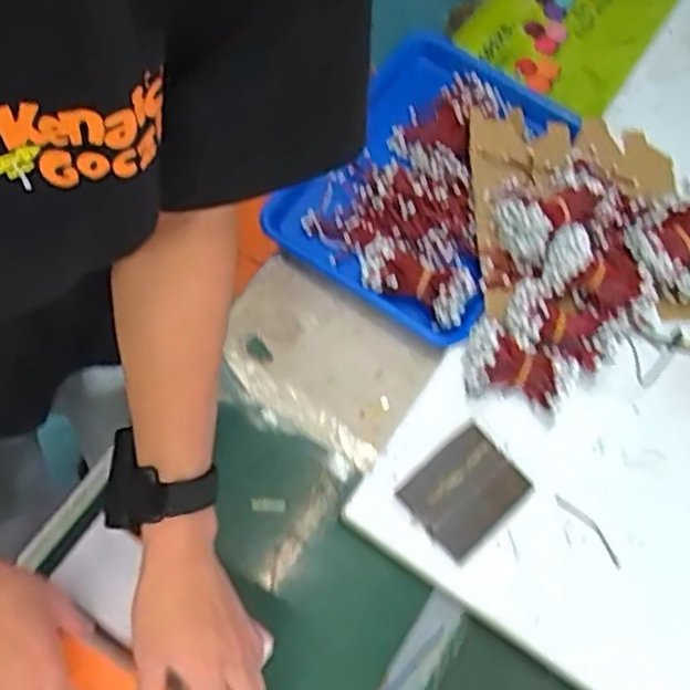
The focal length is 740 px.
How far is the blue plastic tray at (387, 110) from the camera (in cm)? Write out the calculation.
Edge pixels: (489, 66), (352, 293)
Real span ≈ 28.4 cm
Apparent span = √((489 − 352)² + (293 − 66)²) = 265 px
Depth = focal length × real span / apparent span = 740 × 28.4 / 265 = 79.3 cm
